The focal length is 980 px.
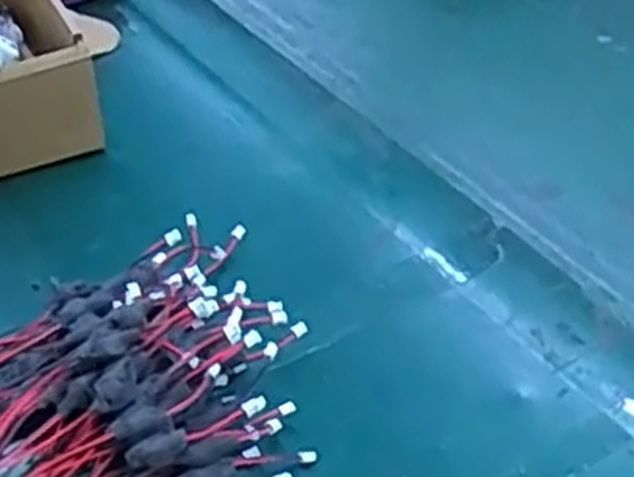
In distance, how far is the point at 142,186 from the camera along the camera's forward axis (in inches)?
22.41

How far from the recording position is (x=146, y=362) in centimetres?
43.2

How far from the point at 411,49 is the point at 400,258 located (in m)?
0.211

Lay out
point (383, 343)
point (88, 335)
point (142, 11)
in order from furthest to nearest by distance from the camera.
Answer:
1. point (142, 11)
2. point (383, 343)
3. point (88, 335)

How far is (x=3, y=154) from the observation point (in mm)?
564

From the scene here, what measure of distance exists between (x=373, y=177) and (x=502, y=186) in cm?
7.4

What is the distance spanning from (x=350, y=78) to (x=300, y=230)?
6.71 inches

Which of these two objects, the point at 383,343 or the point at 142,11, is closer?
the point at 383,343

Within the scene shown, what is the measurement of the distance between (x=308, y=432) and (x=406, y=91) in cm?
30.3

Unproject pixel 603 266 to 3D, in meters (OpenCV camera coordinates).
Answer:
(0.156, 0.017, 0.562)

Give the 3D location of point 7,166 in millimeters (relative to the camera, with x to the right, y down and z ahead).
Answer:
(-184, -43, 571)

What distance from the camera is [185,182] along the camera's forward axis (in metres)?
0.570

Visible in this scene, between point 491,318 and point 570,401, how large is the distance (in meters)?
0.059

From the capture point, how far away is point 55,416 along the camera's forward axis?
423 millimetres

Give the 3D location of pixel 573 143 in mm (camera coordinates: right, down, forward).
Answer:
(159, -58, 648)

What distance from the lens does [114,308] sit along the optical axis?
443mm

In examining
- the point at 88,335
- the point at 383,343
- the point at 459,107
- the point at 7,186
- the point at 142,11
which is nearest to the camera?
the point at 88,335

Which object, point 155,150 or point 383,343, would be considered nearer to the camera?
point 383,343

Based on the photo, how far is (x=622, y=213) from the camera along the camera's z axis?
600 mm

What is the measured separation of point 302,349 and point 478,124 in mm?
232

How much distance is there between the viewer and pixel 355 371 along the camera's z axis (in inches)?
18.94

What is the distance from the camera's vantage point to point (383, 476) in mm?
437

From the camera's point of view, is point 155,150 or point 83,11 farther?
point 83,11
